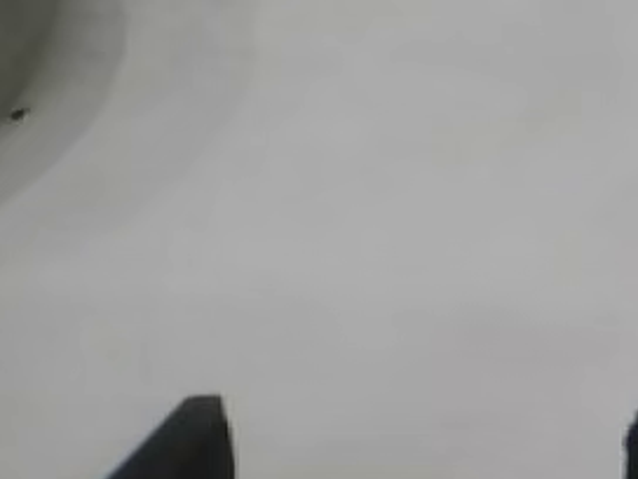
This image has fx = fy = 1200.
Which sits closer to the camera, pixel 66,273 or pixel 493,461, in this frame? pixel 493,461
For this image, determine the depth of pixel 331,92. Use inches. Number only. 18.3
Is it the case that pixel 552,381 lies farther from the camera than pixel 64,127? no
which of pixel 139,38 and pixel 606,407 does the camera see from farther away pixel 139,38
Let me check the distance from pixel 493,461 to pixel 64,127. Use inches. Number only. 8.3
